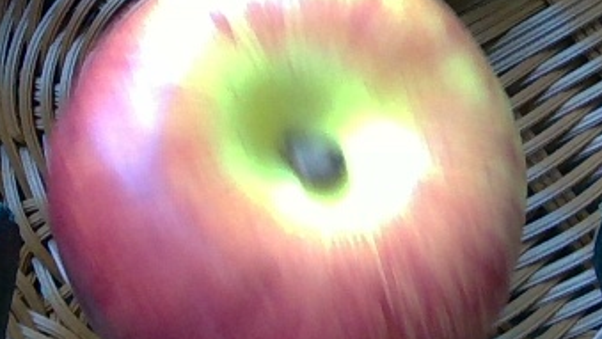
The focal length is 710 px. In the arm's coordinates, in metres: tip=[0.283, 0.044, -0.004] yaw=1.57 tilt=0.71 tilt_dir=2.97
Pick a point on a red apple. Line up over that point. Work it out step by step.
Red apple: pixel (285, 158)
Spot straight below the gripper: (297, 228)
Error right in the image ≈ -0.004 m
Error up in the image ≈ 0.009 m
Image right, in the arm's axes = (cos(yaw), sin(yaw)) = (cos(1.57), sin(1.57)) = (0.001, 1.000)
Image up, in the arm's axes = (-sin(yaw), cos(yaw)) = (-1.000, 0.001)
Move = error right · image right + error up · image up = -0.004 · (0.001, 1.000) + 0.009 · (-1.000, 0.001) = (-0.009, -0.004) m
New position = tip + move = (0.283, 0.044) + (-0.009, -0.004) = (0.274, 0.040) m
Length of the move = √((-0.009)² + (-0.004)²) = 0.010 m
Lined up to begin with (within 0.02 m)? 0.010 < 0.02, so yes
